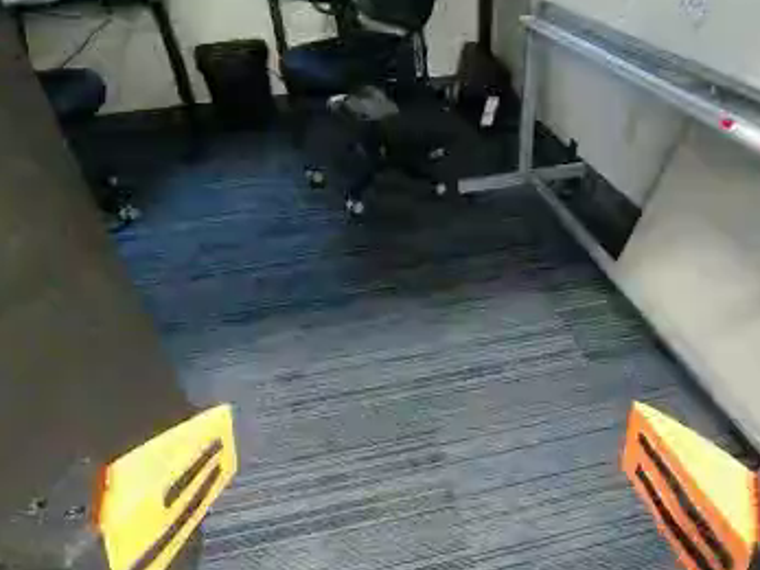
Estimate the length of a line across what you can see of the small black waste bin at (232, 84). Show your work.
Actual span ≈ 30.3 cm
Edges: (209, 87), (268, 81)
Span in the image = √((268 − 209)² + (87 − 81)²) = 59 px
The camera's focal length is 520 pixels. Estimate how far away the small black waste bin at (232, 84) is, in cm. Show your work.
Distance = focal length × actual span ÷ span in the image = 520 × 30.3 ÷ 59 = 267.1 cm
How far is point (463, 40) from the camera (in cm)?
308.0
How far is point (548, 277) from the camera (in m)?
1.711
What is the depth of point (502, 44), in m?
2.873
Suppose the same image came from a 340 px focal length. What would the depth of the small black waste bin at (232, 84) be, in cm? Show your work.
Distance = focal length × actual span ÷ span in the image = 340 × 30.3 ÷ 59 = 174.6 cm
